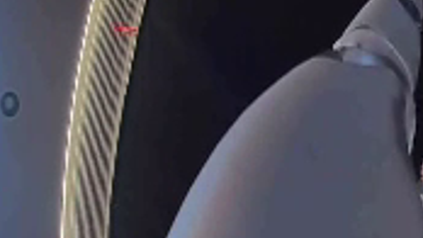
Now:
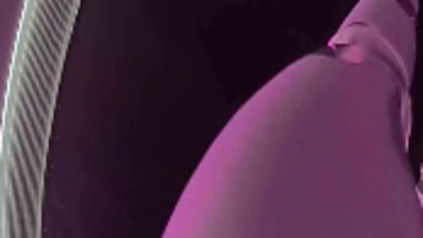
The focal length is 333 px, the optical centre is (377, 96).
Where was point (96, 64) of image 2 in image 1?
[153, 110]
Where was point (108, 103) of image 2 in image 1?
[168, 147]
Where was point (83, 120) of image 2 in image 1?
[145, 165]
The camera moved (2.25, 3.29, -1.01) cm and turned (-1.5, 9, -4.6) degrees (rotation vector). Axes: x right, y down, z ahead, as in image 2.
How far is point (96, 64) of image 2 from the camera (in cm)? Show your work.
Match in image 1: (153, 110)
Lens distortion: too large to triangulate
Depth ≈ 90.0 cm
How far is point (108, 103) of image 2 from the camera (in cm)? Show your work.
Match in image 1: (168, 147)
Lens distortion: too large to triangulate
Depth ≈ 85.6 cm
